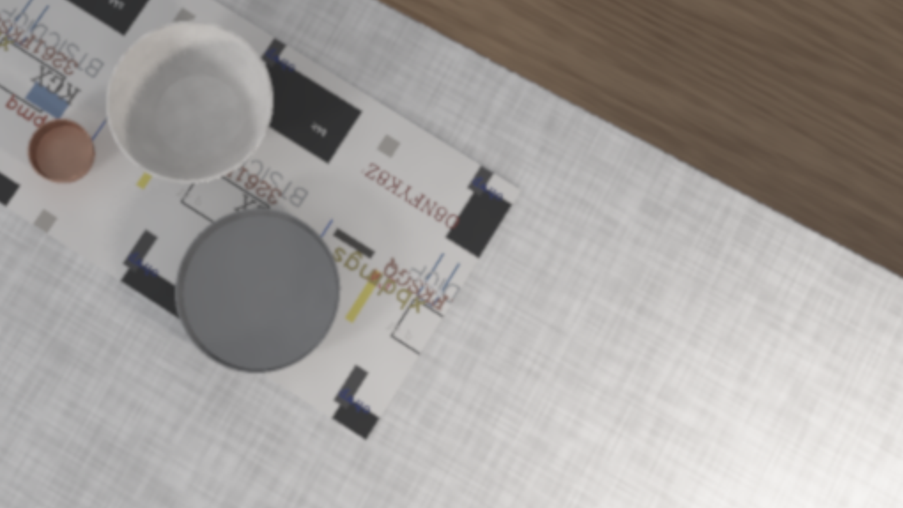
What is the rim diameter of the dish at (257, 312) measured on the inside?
5.1 in
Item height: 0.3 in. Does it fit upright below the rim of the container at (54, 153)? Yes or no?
Yes
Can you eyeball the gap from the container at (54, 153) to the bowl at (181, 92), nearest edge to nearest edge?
1.4 in
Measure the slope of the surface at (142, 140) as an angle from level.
57°
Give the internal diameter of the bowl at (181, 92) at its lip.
5.1 in
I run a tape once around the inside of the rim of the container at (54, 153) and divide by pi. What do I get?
2.0 in
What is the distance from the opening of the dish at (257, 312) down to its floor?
0.8 in
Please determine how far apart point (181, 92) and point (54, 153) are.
4.6 in
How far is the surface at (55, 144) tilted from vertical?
90°
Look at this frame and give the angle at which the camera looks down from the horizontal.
82°
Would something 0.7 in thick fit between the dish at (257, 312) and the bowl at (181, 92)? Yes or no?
Yes
